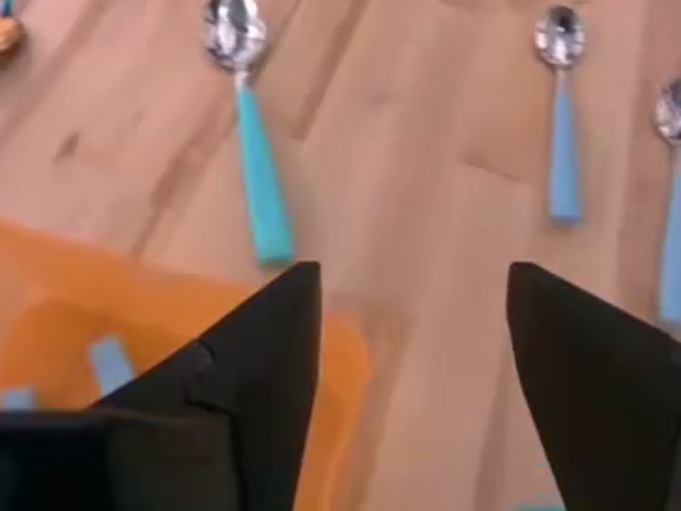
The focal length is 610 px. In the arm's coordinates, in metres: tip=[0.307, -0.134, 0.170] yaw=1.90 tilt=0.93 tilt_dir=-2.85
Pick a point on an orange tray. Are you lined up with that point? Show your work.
Orange tray: at (38, 328)
Where the gripper would land, going straight down: (366, 455)
Offset right in the picture ≈ -0.157 m
Offset up in the picture ≈ 0.055 m
Picture right, in the arm's axes = (cos(yaw), sin(yaw)) = (cos(1.90), sin(1.90)) = (-0.323, 0.946)
Picture up, in the arm's axes = (-sin(yaw), cos(yaw)) = (-0.946, -0.323)
Move = offset right × picture right + offset up × picture up = -0.157 × (-0.323, 0.946) + 0.055 × (-0.946, -0.323) = (-0.001, -0.166) m
New position = tip + move = (0.307, -0.134) + (-0.001, -0.166) = (0.306, -0.300) m
Distance to move = √((-0.001)² + (-0.166)²) = 0.166 m
Lined up (within 0.02 m)? 0.166 ≥ 0.02, so no
